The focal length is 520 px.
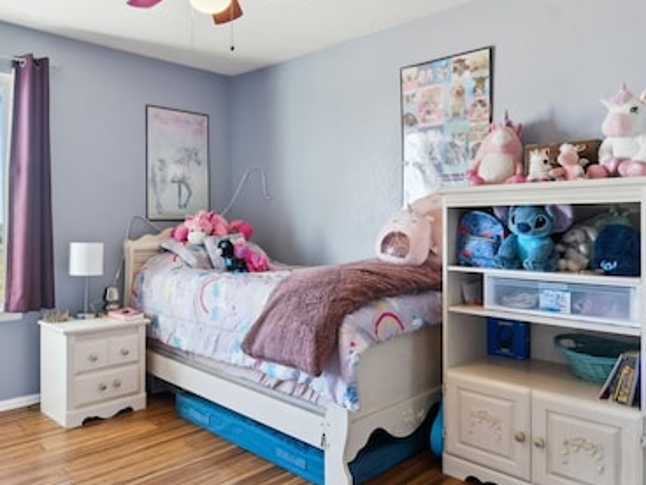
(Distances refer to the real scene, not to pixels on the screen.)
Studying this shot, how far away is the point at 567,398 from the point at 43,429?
2.78m

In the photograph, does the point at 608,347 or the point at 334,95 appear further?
the point at 334,95

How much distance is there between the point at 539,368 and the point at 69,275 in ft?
9.65

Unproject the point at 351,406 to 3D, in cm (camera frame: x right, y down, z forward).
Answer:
(11, 68, 223)

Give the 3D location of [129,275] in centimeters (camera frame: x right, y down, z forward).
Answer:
(-142, 23, 373)

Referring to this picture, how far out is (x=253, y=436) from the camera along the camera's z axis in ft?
9.01

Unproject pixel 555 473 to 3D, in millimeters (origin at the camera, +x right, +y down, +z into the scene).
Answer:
(935, 936, 2260)

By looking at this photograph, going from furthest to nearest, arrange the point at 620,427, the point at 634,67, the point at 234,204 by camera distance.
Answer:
the point at 234,204
the point at 634,67
the point at 620,427

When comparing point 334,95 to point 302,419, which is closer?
point 302,419

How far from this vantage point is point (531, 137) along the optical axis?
285 centimetres

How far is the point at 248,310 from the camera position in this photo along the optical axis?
2730 mm

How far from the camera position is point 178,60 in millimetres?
4021

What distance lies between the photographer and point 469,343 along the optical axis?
276cm

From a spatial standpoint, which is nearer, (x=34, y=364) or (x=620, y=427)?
(x=620, y=427)

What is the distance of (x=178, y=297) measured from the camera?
323 centimetres

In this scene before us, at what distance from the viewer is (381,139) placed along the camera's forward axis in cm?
353

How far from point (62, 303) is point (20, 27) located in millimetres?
1860

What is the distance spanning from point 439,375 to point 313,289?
0.92m

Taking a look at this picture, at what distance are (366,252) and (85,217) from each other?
6.56ft

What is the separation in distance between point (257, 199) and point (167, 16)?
67.6 inches

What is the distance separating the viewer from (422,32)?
328 cm

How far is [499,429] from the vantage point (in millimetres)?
2400

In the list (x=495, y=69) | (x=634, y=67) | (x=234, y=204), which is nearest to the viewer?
(x=634, y=67)
